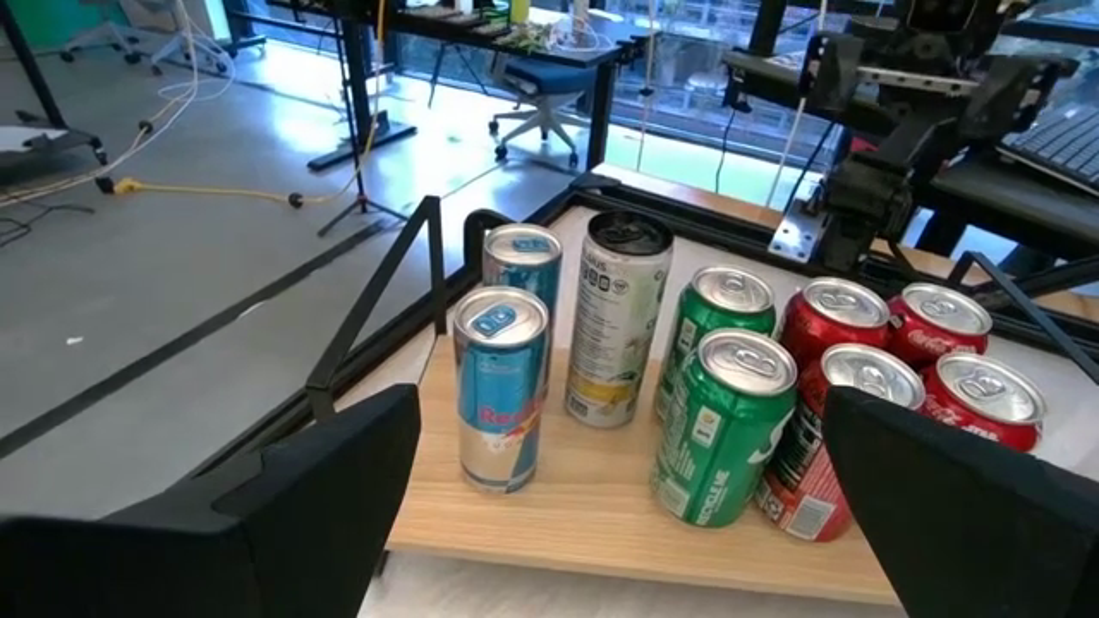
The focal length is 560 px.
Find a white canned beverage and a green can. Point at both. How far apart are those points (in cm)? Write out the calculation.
White canned beverage: pixel (627, 241), depth ≈ 33.9 cm
Green can: pixel (730, 409), depth ≈ 29.3 cm
Difference in the image plane ≈ 10.6 cm
Depth difference = 33.9 - 29.3 = 4.6 cm
Total distance = sqrt(difference in the image plane^2 + depth difference^2) = sqrt(10.6^2 + 4.6^2) = 11.6 cm
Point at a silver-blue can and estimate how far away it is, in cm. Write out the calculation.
Location: (502, 316)
Edge pixels: (459, 389), (543, 389)
Apparent span = 543 - 459 = 84 px
Actual span ≈ 4.8 cm
Distance = focal length * actual span / apparent span = 560 * 4.8 / 84 = 32.0 cm
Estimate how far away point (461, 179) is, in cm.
289.9
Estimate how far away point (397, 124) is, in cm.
339.4
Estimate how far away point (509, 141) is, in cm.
335.1
